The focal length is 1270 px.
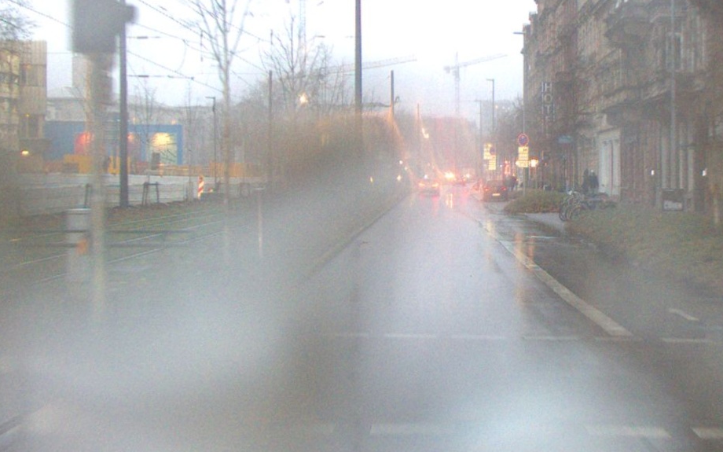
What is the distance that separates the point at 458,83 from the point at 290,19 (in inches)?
1394

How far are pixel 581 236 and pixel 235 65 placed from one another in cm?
1848

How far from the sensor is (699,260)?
21253mm

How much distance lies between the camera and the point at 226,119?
783 inches

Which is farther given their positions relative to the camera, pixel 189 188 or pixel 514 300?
pixel 189 188

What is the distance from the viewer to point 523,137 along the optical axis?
64365 mm

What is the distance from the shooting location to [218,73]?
2014 centimetres

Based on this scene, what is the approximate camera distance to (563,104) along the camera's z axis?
210 ft

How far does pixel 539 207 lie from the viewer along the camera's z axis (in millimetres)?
58270

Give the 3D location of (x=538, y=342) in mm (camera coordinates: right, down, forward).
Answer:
(9006, 5629, 64308)

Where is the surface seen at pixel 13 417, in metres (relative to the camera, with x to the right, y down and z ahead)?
(-1.94, 1.02, 7.36)

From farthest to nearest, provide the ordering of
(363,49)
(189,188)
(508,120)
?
1. (189,188)
2. (508,120)
3. (363,49)

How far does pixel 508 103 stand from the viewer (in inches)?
2538

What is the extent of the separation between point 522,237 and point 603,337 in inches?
2061

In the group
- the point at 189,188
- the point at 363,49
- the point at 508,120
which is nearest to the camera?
the point at 363,49

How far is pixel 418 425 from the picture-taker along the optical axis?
26.5 feet

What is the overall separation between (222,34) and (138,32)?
31.7 ft

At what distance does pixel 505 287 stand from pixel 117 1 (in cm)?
5532

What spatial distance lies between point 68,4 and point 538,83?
55.5 m

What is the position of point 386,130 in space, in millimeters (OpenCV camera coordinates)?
(1084, -3938, 54620)

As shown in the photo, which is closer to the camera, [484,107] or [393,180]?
[393,180]

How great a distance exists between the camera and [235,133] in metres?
20.0
